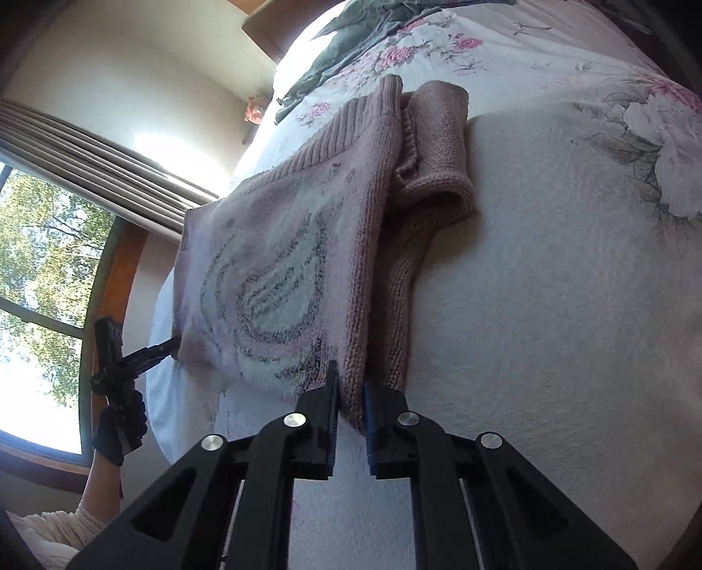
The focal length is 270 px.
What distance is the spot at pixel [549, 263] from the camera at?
around 90 mm

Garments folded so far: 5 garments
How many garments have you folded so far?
5 garments

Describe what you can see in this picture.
A pink knitted garment with a grey and pale green pattern is being held by your gripper over a bed with floral bedding, while a person's gloved hand holds another black gripper on the left, near a window with trees outside.

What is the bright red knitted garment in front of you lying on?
The knitted garment is pale pink, not bright red; it's on a bed.

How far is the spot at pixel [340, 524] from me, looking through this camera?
around 106 mm

